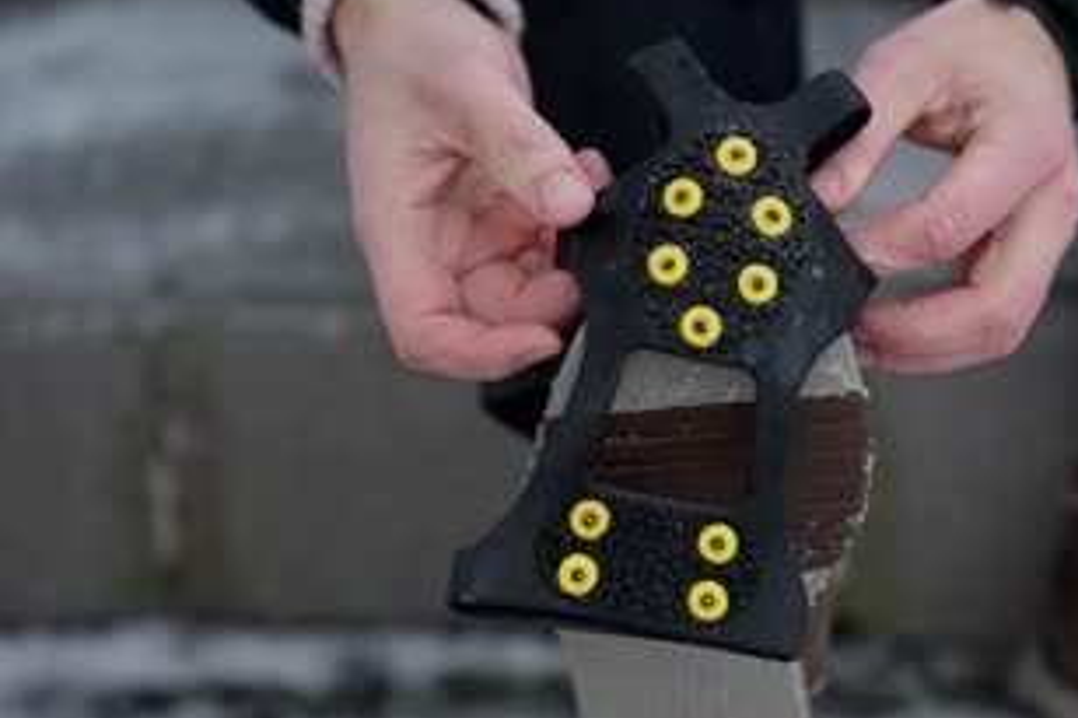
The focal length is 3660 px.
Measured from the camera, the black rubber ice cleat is 115 cm away.
